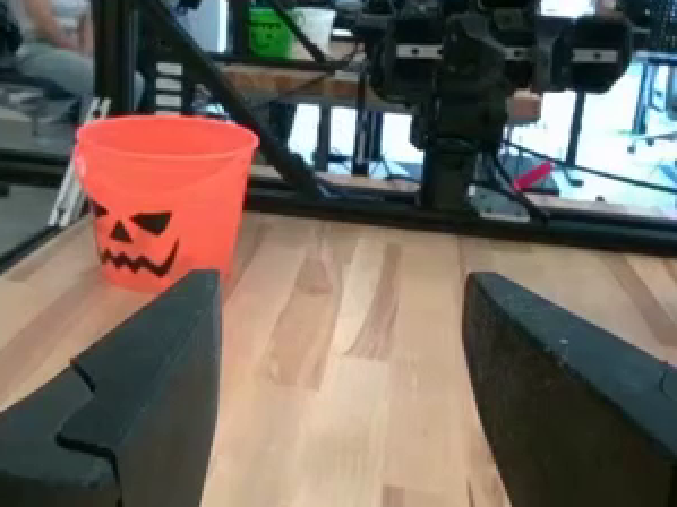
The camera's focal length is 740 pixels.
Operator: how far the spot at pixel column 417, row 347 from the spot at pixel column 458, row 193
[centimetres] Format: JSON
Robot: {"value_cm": 28.3}
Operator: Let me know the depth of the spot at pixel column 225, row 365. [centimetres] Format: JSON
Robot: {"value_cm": 47.8}
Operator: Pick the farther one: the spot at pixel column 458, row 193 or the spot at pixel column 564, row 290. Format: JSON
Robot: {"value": "spot at pixel column 458, row 193"}
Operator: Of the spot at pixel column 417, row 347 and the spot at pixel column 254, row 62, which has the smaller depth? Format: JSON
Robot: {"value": "spot at pixel column 417, row 347"}
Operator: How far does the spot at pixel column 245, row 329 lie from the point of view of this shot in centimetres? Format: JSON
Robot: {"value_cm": 52.7}
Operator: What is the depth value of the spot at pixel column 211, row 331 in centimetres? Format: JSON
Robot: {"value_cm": 9.5}
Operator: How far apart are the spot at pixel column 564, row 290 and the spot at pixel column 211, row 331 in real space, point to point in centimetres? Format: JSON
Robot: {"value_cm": 58.8}
